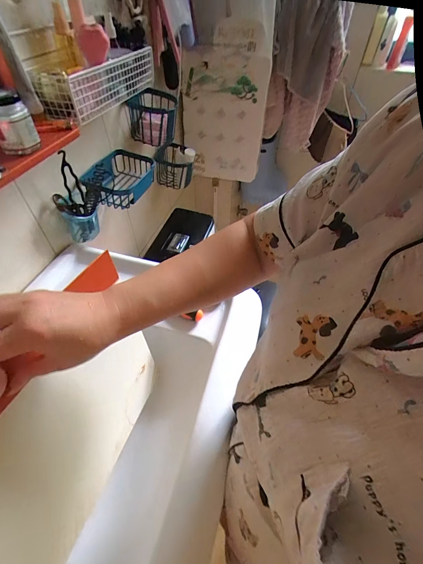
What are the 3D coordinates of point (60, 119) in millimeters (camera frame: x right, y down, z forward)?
(-262, -283, 494)

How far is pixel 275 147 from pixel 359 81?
401mm

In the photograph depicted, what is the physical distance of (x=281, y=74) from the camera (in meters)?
0.93

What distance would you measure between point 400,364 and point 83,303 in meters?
0.25

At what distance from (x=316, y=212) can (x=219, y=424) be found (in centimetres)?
32.7

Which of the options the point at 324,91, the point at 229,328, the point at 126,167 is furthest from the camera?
the point at 324,91

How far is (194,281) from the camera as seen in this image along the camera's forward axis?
316 mm

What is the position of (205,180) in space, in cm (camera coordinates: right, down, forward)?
(-2.5, -46.1, 128.8)

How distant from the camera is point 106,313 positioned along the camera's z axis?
10.56 inches

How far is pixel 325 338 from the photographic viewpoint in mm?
229

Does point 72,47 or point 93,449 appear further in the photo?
point 72,47

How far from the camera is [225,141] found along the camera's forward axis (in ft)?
3.44

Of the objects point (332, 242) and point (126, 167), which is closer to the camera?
point (332, 242)

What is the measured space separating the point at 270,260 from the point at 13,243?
51.6cm

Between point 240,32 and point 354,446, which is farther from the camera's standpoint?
point 240,32

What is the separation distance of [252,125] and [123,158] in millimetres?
500

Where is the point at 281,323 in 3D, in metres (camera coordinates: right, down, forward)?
(0.064, 0.038, 0.261)

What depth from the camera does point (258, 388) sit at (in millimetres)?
247

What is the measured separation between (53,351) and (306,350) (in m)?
0.21

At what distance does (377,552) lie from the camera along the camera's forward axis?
13.5cm

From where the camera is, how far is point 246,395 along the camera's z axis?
267 millimetres

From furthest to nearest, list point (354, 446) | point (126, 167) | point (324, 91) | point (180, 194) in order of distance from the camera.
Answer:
point (180, 194), point (324, 91), point (126, 167), point (354, 446)

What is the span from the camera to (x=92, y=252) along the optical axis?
67.8cm
